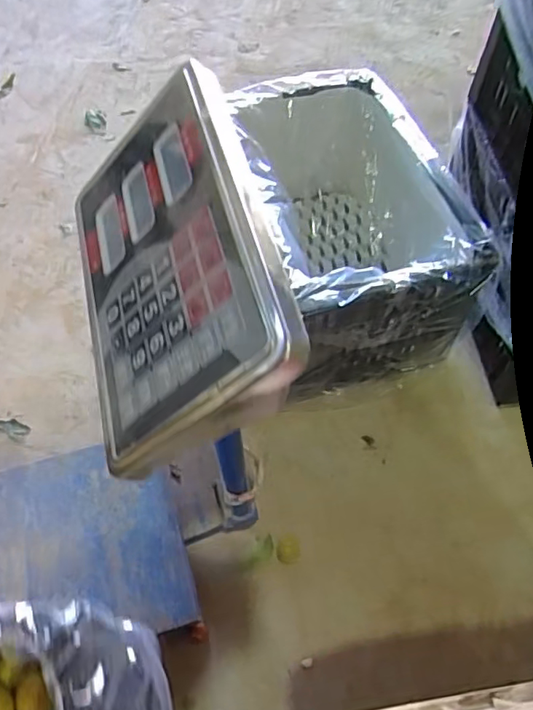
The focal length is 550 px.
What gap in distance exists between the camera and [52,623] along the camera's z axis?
40.7 cm

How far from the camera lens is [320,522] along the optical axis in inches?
34.78

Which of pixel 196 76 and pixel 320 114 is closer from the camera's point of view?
pixel 196 76

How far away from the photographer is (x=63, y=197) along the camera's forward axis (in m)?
1.278

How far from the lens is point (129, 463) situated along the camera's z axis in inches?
12.46

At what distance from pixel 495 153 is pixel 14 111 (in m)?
1.199

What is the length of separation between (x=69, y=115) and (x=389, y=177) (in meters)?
0.892

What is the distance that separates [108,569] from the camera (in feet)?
2.532

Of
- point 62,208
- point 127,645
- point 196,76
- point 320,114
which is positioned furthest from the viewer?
point 62,208

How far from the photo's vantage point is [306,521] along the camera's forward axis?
884 millimetres

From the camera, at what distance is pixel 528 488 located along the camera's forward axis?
92.3 cm

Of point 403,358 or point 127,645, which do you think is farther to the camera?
point 403,358

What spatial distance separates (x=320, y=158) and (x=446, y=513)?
0.717 m

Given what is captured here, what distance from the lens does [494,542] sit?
882 millimetres

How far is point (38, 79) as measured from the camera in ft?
5.062

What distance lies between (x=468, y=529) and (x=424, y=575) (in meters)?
0.111

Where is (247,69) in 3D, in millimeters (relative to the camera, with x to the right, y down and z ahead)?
(-51, -792, 1525)

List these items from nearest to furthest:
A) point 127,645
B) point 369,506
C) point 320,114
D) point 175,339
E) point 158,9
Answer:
point 175,339 → point 127,645 → point 369,506 → point 320,114 → point 158,9

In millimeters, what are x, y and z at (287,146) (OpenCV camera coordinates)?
(43, -415, 1094)

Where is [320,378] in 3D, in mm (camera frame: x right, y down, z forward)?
(90, 40, 930)

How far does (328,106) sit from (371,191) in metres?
0.194

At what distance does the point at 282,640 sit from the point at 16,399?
623 mm

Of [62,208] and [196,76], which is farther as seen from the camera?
[62,208]
